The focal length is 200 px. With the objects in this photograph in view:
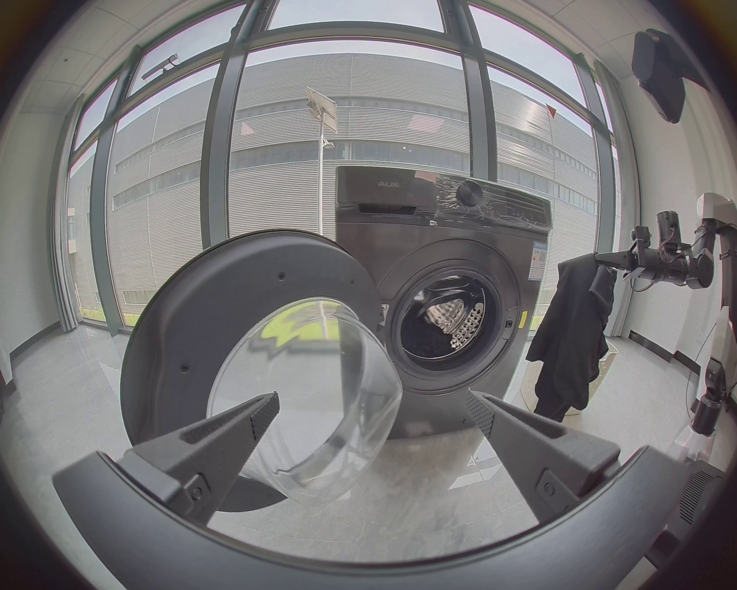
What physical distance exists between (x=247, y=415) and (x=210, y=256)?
0.15 meters

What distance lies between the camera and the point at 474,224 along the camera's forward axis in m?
0.41

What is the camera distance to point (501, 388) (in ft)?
1.92

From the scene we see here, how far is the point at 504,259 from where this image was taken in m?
0.45

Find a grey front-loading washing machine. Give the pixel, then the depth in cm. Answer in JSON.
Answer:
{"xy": [453, 230], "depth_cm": 41.7}

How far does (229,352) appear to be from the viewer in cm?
16.4

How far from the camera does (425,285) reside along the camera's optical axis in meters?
0.46

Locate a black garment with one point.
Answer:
(572, 331)

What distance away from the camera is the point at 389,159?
940mm

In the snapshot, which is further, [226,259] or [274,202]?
[274,202]

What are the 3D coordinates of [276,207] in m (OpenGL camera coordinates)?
(-0.503, 0.478, -0.991)

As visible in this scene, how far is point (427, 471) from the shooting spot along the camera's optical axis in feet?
1.64

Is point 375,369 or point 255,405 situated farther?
point 375,369

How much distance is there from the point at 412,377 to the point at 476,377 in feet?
0.72

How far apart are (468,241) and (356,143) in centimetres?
88.1

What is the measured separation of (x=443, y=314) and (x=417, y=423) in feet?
1.29

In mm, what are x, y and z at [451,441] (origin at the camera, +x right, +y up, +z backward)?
(310, -546, -601)

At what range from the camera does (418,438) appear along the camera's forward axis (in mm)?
624

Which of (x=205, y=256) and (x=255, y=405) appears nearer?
(x=255, y=405)
